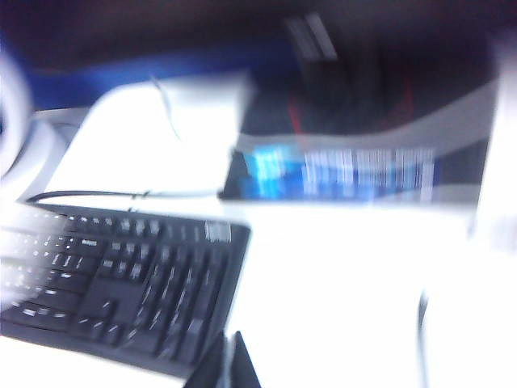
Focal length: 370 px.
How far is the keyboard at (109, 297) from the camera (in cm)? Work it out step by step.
Real span ~ 14.3 cm
Edge pixels: (96, 354), (129, 212)
Span in the image = sqrt((129 - 96)**2 + (354 - 212)**2) = 146 px
Depth = focal length * real span / span in the image = 370 * 14.3 / 146 = 36.2 cm
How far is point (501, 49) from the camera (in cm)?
35.9
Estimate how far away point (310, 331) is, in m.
0.29
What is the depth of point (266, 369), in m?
0.28
